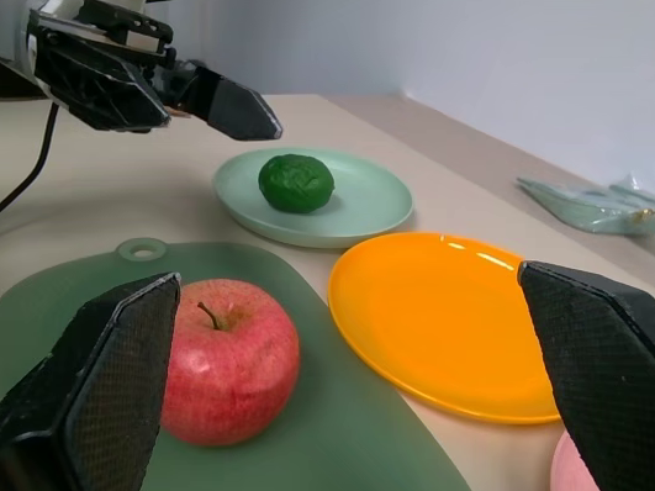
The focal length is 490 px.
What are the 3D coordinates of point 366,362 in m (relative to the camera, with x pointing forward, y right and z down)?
(0.293, 0.023, 0.070)

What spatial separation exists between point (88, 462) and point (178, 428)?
0.573 feet

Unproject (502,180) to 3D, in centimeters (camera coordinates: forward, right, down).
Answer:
(61.4, 21.5, -8.0)

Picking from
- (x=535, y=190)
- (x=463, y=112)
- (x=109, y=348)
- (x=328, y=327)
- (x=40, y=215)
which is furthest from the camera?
(x=463, y=112)

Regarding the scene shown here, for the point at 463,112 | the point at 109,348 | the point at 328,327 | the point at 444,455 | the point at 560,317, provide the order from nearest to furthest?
the point at 109,348 → the point at 560,317 → the point at 444,455 → the point at 328,327 → the point at 463,112

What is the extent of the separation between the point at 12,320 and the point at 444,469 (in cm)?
26.7

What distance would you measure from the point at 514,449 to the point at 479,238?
240 mm

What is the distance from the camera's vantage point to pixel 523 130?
717 millimetres

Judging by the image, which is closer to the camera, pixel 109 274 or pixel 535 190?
pixel 109 274

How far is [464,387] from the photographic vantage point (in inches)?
11.67

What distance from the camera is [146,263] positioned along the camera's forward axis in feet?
1.173

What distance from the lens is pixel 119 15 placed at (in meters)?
0.250

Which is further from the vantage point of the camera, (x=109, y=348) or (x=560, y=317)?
(x=560, y=317)

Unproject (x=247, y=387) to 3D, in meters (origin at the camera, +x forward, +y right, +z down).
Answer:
(0.210, -0.035, 0.062)

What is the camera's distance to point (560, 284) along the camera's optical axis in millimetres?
88

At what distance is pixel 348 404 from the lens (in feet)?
0.905

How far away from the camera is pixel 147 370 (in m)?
0.079

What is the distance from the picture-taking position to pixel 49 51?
225 millimetres

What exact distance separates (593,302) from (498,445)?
0.724 ft

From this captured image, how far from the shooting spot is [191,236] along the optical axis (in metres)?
0.401

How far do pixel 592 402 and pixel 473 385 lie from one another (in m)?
0.235

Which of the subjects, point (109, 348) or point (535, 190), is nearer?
point (109, 348)

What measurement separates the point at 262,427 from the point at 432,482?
0.090 metres
